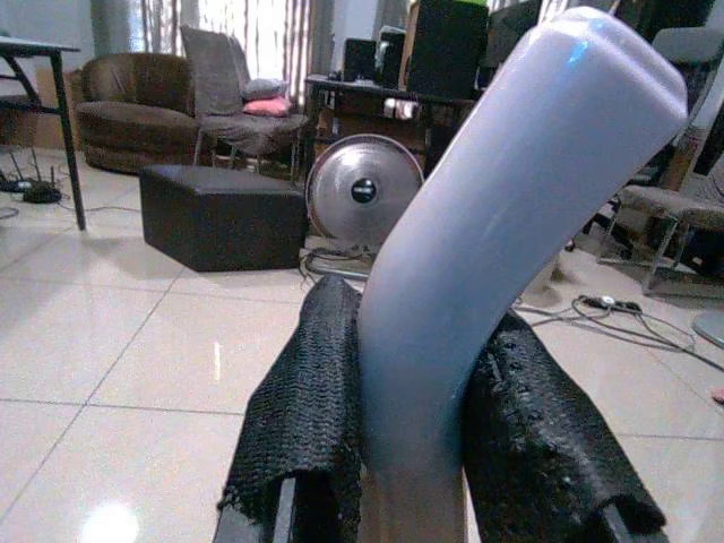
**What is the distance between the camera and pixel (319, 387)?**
about 0.061m

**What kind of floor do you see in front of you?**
It is a shiny, pale tiled floor.

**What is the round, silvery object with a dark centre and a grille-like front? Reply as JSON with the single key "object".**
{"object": "fan"}

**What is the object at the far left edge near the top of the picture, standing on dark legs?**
It is a table.

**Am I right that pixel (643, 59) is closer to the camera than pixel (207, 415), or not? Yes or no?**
yes

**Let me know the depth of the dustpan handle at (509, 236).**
about 0.064m

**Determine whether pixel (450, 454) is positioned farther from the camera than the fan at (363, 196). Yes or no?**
no

